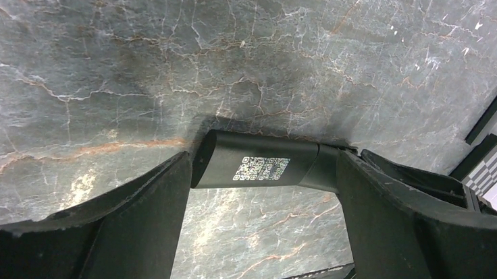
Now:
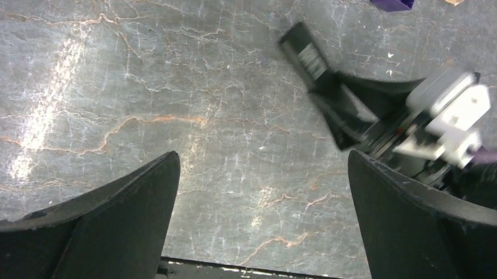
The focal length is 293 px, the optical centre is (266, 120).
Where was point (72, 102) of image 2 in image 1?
out of view
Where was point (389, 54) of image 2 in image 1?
[476, 25]
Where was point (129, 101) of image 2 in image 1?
[9, 125]
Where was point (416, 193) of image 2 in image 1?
on the gripper
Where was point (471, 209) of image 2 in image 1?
on the gripper
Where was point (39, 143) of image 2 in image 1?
out of view
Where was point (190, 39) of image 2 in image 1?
out of view
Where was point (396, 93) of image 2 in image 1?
moved
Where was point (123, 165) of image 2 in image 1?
hidden
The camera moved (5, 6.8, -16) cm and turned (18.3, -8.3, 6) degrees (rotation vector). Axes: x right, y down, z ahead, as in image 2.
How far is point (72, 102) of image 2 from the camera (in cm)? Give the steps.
Same point in image 1: out of view, so can't triangulate
Depth ≈ 25.9 cm
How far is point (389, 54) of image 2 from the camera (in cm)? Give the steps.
Same point in image 1: (476, 25)
Lens distortion: small
With the camera's turn undone = (476, 25) rotated by (-18.3, 8.3, -6) degrees = (524, 92)
Disparity in x = 524 - 389 = 135 px
Pixels from centre = 524 - 266 = 258 px
Depth = (focal length × move right - pixels from centre × move ahead) / disparity = (293 × 5 - 258 × (-16)) / 135 = (1465 - (-4128)) / 135 = 5593 / 135 = 41.4 cm
